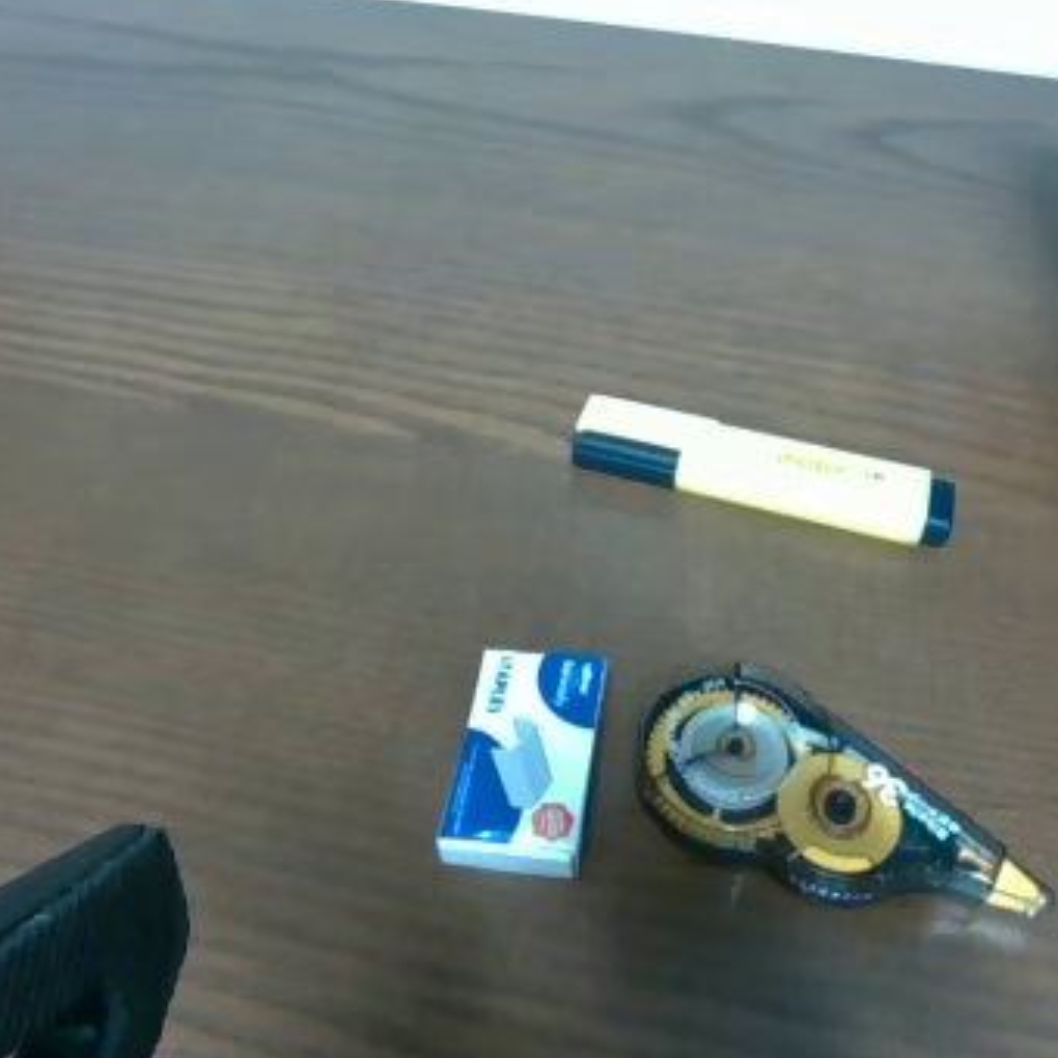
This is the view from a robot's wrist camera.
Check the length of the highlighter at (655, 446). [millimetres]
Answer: 117 mm
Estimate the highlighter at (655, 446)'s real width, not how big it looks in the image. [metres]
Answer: 0.02 m
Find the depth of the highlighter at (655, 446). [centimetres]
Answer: 31 cm
